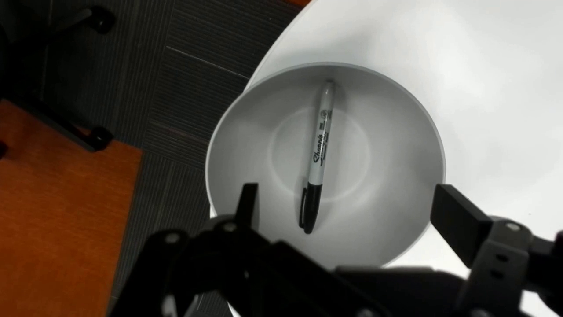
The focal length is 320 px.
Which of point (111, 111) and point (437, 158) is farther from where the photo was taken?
point (111, 111)

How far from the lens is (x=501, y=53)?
0.833ft

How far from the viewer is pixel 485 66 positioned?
258 mm

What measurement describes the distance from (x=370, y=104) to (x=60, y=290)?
1535 millimetres

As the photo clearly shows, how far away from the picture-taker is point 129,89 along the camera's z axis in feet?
3.286

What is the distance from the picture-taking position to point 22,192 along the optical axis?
1.151 meters

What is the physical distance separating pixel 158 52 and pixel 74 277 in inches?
37.69

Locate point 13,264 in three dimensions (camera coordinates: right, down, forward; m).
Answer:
(-1.064, 0.413, 1.274)

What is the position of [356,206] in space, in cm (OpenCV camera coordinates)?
(6.7, 4.3, 29.6)

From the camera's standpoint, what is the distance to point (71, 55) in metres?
0.976

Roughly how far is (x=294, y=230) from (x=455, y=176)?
0.502ft

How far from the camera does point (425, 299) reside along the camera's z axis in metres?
0.084

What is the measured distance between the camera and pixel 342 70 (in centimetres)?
21.9

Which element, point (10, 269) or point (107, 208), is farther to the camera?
point (10, 269)

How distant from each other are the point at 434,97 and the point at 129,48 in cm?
94.9

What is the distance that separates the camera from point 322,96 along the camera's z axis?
0.259 metres

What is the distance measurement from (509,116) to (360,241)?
0.163m

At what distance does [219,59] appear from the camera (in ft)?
3.130

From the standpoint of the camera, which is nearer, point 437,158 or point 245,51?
point 437,158

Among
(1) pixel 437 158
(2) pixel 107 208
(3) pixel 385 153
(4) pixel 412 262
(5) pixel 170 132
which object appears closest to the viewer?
(1) pixel 437 158

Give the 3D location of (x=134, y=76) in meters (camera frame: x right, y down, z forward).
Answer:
(-0.456, -0.256, 0.988)

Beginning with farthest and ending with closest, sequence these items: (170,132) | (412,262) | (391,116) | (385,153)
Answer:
1. (170,132)
2. (412,262)
3. (385,153)
4. (391,116)

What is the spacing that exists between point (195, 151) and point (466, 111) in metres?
0.900
